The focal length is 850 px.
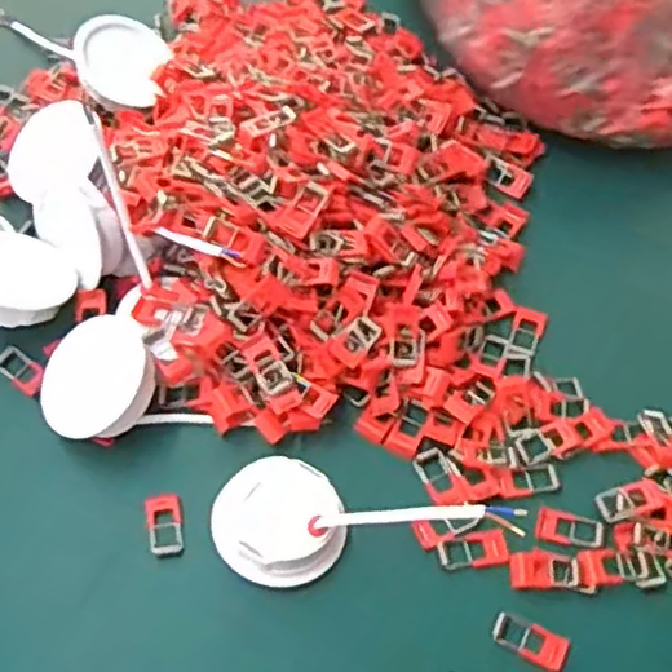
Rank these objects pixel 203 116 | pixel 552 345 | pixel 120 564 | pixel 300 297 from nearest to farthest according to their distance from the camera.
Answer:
pixel 120 564 < pixel 300 297 < pixel 203 116 < pixel 552 345

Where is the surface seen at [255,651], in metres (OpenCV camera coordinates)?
(-0.044, 0.172, 0.445)

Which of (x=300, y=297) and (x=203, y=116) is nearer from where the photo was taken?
(x=300, y=297)

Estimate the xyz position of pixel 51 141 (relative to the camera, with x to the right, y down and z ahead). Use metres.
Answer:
(-0.187, -0.127, 0.558)

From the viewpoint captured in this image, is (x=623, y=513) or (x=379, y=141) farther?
(x=379, y=141)

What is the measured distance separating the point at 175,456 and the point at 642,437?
0.271m

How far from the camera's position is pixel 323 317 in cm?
50.2

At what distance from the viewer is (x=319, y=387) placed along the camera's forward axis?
1.620ft

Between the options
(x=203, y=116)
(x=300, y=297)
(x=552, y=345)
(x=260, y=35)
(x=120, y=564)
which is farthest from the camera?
(x=552, y=345)

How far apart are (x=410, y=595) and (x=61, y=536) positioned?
0.195 meters

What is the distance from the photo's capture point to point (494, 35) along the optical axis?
594mm

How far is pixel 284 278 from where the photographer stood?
499 mm

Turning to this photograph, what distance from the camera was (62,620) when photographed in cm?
43.4

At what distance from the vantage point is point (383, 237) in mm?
521

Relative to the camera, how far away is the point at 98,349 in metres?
0.480

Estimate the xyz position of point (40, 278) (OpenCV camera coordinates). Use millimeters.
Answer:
(-190, -37, 538)

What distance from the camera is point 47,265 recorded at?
545mm

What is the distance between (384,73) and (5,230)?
278 millimetres

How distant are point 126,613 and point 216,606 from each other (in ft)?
0.161

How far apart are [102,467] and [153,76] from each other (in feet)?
0.964

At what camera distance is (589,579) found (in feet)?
1.486

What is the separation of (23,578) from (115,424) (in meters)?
0.097
